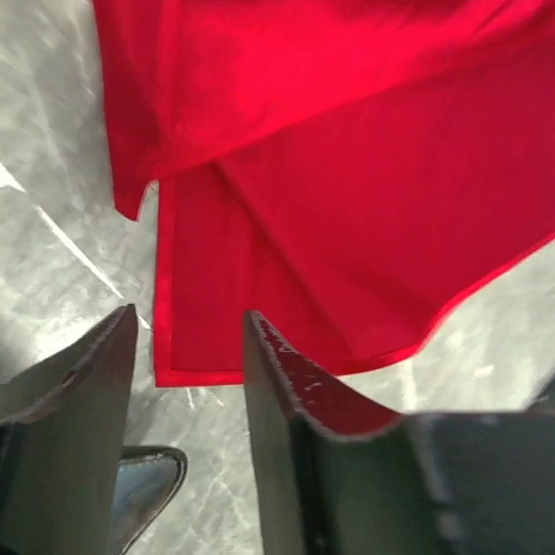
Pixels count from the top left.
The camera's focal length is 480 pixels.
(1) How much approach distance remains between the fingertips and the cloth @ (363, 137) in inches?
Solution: Approximately 6.6 inches.
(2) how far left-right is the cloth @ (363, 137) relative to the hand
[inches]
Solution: Right: 3.9 inches.
